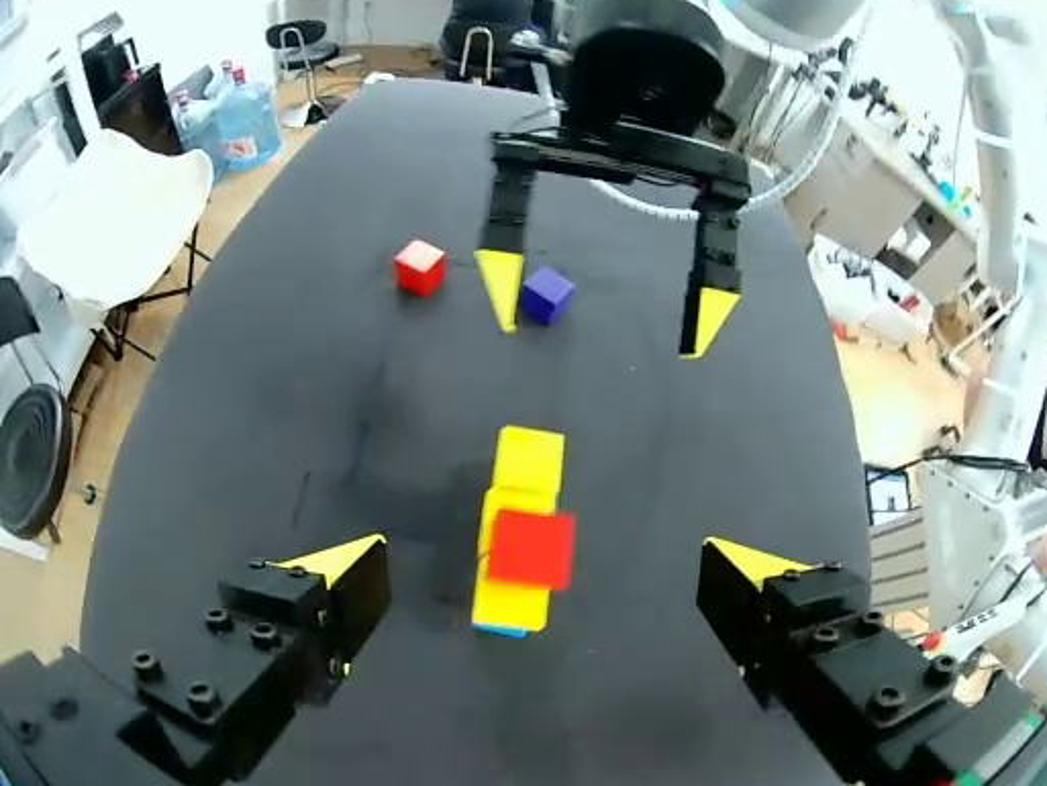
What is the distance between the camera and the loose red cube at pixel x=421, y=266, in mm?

Roughly 321 millimetres

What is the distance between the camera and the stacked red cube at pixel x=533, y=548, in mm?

Roughly 157 millimetres

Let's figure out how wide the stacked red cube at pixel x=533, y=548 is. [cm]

Roughly 3.3 centimetres

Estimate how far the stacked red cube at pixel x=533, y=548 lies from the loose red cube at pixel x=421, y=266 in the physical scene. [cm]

Roughly 24.5 centimetres

